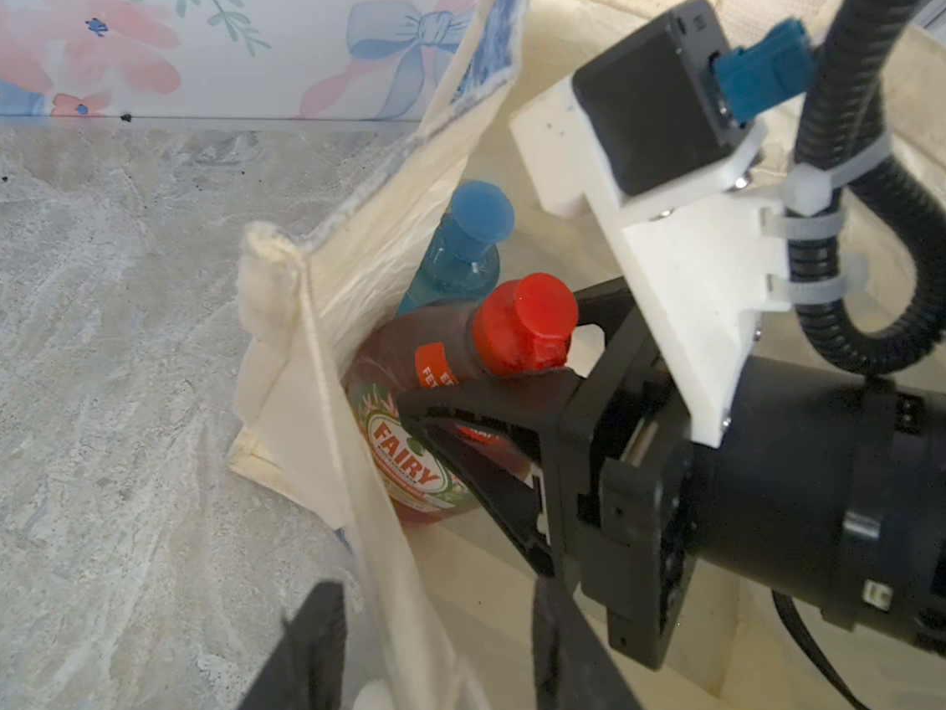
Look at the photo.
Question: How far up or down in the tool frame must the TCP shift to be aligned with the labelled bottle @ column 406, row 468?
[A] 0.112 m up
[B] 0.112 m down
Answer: B

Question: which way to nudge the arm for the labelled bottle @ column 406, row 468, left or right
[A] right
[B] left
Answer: B

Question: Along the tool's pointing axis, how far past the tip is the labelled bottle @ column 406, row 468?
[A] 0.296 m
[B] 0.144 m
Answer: B

